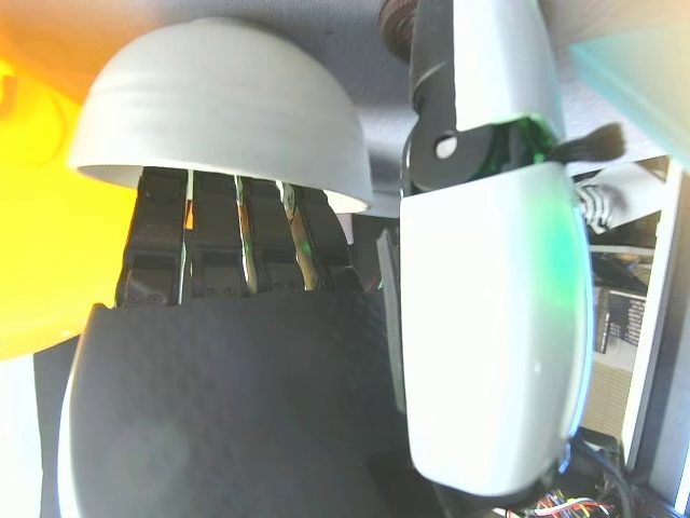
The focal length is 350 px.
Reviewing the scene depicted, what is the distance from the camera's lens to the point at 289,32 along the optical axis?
12.3 cm

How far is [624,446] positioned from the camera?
17.94 inches

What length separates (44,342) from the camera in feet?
0.527

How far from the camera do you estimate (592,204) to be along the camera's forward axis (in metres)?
1.044

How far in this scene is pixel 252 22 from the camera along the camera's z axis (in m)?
0.118

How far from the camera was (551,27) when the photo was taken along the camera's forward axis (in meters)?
0.111
